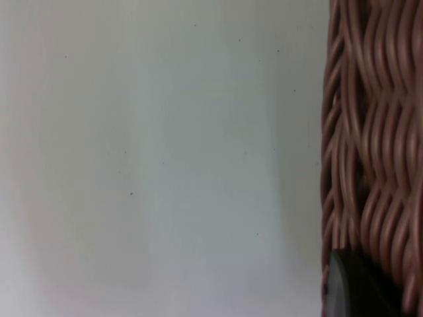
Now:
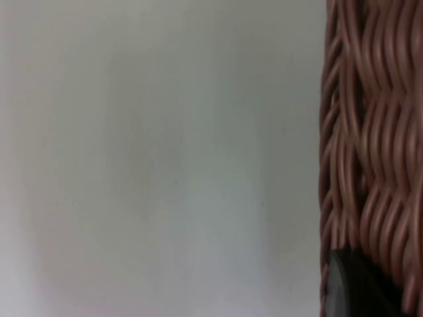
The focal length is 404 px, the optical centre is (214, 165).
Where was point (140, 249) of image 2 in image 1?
[170, 94]
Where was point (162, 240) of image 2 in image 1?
[189, 87]
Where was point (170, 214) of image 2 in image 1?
[195, 66]
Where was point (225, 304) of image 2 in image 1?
[250, 150]
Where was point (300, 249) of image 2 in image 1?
[318, 108]
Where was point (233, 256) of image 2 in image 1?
[254, 108]
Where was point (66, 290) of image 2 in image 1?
[112, 122]
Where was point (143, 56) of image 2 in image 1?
out of view
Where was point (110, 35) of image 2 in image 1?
out of view
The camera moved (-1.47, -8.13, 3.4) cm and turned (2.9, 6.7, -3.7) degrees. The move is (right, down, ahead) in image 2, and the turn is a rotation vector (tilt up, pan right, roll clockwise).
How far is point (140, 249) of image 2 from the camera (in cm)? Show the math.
In image 1: (170, 94)
Lens distortion: small
Without the rotation = (170, 94) rotated by (-2.9, -6.7, 3.7) degrees = (126, 110)
Disparity in y = 110 - 249 = -139 px
Pixels from centre = 110 - 165 = -55 px
Depth = (focal length * move down - pixels from centre * move ahead) / disparity = (404 * (-8.13) - (-55) * 3.4) / (-139) = (-3284.52 - (-187)) / (-139) = -3097.52 / (-139) = 22.3 cm
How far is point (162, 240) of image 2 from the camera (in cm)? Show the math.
In image 1: (189, 87)
Lens distortion: small
Without the rotation = (189, 87) rotated by (-2.9, -6.7, 3.7) degrees = (146, 104)
Disparity in y = 104 - 240 = -136 px
Pixels from centre = 104 - 165 = -61 px
Depth = (focal length * move down - pixels from centre * move ahead) / disparity = (404 * (-8.13) - (-61) * 3.4) / (-136) = (-3284.52 - (-207.4)) / (-136) = -3077.12 / (-136) = 22.6 cm
